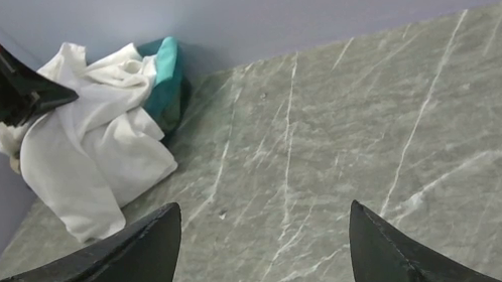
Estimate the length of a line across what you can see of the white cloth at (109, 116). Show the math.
Actual size ~ 25.5 cm
Edges: (38, 196), (155, 66)
Apparent size = sqrt((155 - 38)**2 + (196 - 66)**2) = 175 px
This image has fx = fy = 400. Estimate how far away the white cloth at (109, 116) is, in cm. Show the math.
Depth = focal length * actual size / apparent size = 400 * 25.5 / 175 = 58.3 cm
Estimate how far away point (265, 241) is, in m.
0.44
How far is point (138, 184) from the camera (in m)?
0.58
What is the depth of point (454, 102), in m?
0.42
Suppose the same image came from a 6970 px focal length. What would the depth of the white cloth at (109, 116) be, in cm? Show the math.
Depth = focal length * actual size / apparent size = 6970 * 25.5 / 175 = 1015.6 cm
